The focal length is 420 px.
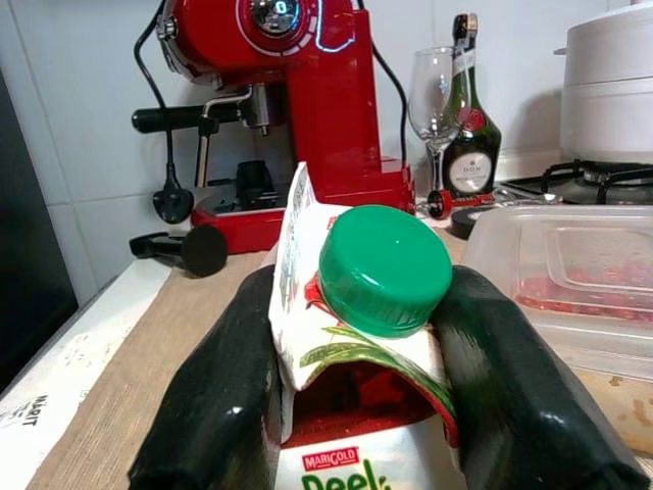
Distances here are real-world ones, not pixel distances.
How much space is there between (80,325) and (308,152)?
0.267 meters

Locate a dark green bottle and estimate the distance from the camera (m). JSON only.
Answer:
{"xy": [472, 117], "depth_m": 0.551}

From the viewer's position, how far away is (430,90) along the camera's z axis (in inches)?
21.10

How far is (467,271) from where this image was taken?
0.091 meters

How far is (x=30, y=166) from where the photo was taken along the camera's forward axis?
54.1cm

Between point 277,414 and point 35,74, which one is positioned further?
point 35,74

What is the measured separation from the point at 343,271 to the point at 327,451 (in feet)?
0.113

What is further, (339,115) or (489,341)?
(339,115)

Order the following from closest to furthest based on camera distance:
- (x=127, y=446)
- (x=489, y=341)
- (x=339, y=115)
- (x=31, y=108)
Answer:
(x=489, y=341), (x=127, y=446), (x=339, y=115), (x=31, y=108)

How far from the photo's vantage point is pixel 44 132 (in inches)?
22.86

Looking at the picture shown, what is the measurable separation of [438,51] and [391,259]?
1.708 feet

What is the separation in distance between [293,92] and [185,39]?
0.378 ft

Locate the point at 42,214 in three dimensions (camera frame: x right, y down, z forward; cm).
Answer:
(-38.5, -4.1, 55.0)

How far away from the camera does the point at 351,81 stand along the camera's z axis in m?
0.435

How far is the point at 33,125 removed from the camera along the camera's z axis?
57.6cm

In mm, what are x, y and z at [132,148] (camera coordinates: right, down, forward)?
(-288, -141, 599)

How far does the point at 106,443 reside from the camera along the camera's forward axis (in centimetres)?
19.6

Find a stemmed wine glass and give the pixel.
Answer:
(435,96)

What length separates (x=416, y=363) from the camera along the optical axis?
0.256 feet
